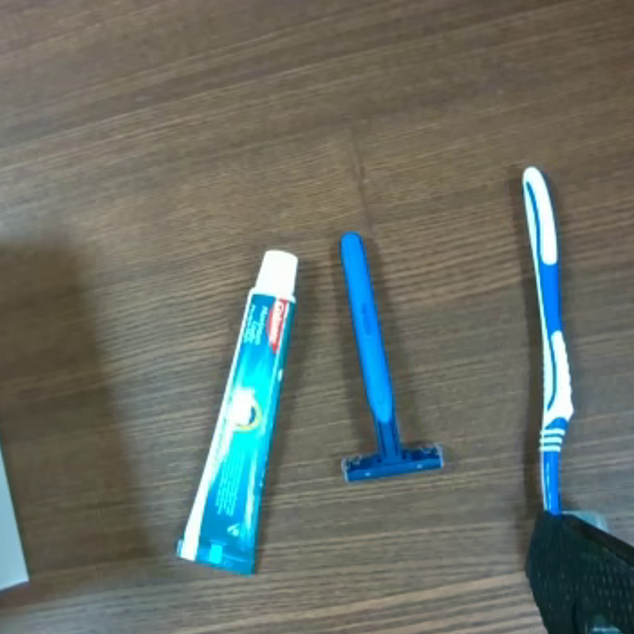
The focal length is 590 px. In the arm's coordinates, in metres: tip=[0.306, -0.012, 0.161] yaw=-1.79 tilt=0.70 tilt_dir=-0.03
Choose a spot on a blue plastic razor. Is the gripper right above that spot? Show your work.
Blue plastic razor: pixel (400, 459)
Spot straight below the gripper: (323, 500)
Gap right in the image ≈ 0.033 m
Gap up in the image ≈ 0.018 m
Image right, in the arm's axes = (cos(yaw), sin(yaw)) = (cos(-1.79), sin(-1.79)) = (-0.217, -0.976)
Image up, in the arm's axes = (-sin(yaw), cos(yaw)) = (0.976, -0.217)
Move = gap right × image right + gap up × image up = 0.033 × (-0.217, -0.976) + 0.018 × (0.976, -0.217) = (0.010, -0.036) m
Goal = tip + move = (0.306, -0.012) + (0.010, -0.036) = (0.316, -0.048) m
Length of the move = √(0.010² + (-0.036)²) = 0.037 m
Lined up (within 0.02 m)? 0.037 ≥ 0.02, so no
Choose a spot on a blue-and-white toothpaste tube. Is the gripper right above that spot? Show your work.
Blue-and-white toothpaste tube: pixel (219, 542)
Spot straight below the gripper: (323, 500)
Gap right in the image ≈ -0.045 m
Gap up in the image ≈ -0.018 m
Image right, in the arm's axes = (cos(yaw), sin(yaw)) = (cos(-1.79), sin(-1.79)) = (-0.217, -0.976)
Image up, in the arm's axes = (-sin(yaw), cos(yaw)) = (0.976, -0.217)
Move = gap right × image right + gap up × image up = -0.045 × (-0.217, -0.976) + (-0.018) × (0.976, -0.217) = (-0.008, 0.048) m
Goal = tip + move = (0.306, -0.012) + (-0.008, 0.048) = (0.298, 0.036) m
Length of the move = √((-0.008)² + 0.048²) = 0.049 m
Lined up (within 0.02 m)? 0.049 ≥ 0.02, so no
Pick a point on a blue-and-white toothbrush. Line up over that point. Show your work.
Blue-and-white toothbrush: pixel (540, 208)
Spot straight below the gripper: (323, 500)
Gap right in the image ≈ 0.102 m
Gap up in the image ≈ 0.128 m
Image right, in the arm's axes = (cos(yaw), sin(yaw)) = (cos(-1.79), sin(-1.79)) = (-0.217, -0.976)
Image up, in the arm's axes = (-sin(yaw), cos(yaw)) = (0.976, -0.217)
Move = gap right × image right + gap up × image up = 0.102 × (-0.217, -0.976) + 0.128 × (0.976, -0.217) = (0.103, -0.127) m
Goal = tip + move = (0.306, -0.012) + (0.103, -0.127) = (0.409, -0.139) m
Length of the move = √(0.103² + (-0.127)²) = 0.164 m
Already lined up (within 0.02 m)? 0.164 ≥ 0.02, so no
